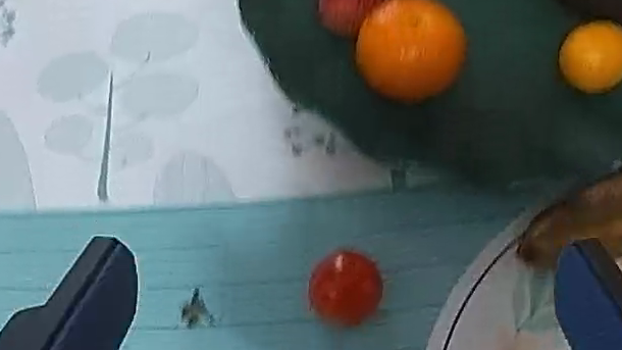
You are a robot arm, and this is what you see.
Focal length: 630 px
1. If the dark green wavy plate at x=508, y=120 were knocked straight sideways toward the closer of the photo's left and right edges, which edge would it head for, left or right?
right
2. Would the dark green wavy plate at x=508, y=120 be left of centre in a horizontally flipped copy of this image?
yes
